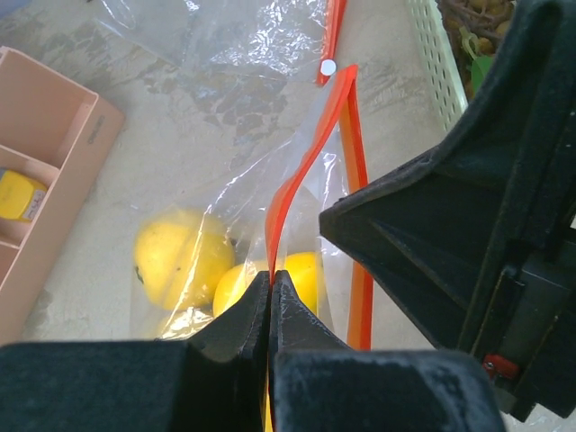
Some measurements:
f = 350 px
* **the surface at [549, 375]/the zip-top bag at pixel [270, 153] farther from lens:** The zip-top bag at pixel [270, 153].
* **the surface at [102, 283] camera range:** 34.2 centimeters.
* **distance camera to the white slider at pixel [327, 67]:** 33.6 centimeters.
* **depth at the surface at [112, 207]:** 35.7 centimeters.
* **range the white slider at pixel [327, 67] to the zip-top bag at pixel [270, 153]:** 9.9 centimeters.
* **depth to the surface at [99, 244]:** 35.1 centimeters.
